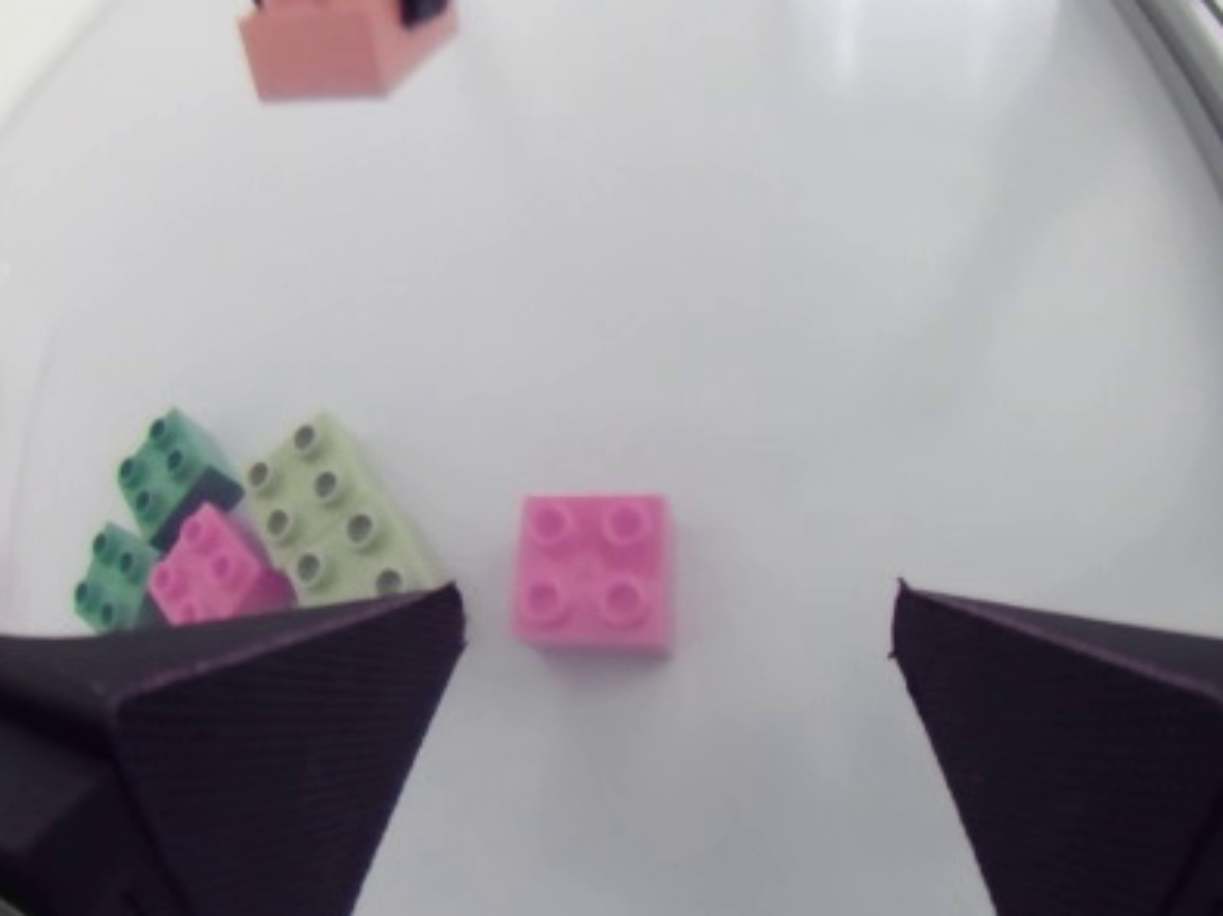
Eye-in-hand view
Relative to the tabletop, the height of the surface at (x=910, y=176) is 0.000 m.
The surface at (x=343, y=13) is 0.108 m above the tabletop.
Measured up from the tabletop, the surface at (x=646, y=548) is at 0.019 m.
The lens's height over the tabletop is 0.155 m.
